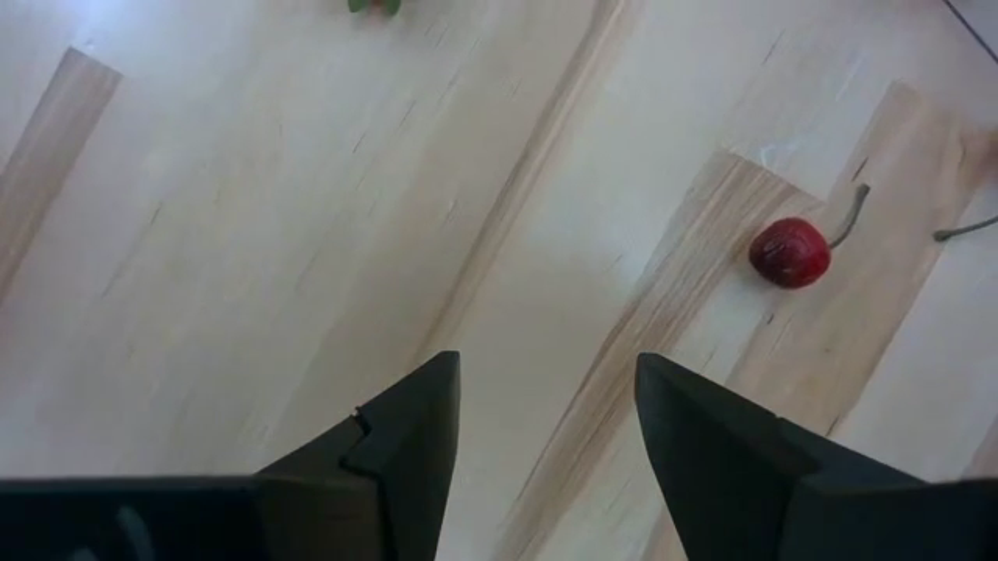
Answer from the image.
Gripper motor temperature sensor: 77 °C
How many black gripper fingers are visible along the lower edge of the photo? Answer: Two gripper fingers.
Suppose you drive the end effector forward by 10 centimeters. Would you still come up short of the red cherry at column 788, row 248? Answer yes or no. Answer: no
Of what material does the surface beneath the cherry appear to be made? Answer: The surface appears to be made of wood.
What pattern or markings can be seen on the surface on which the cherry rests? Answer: The surface shows diagonal strips in lighter and darker tan tones, with fine grain lines and small dark streaks.
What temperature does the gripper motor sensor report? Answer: The gripper motor temperature sensor reports 77 °C.
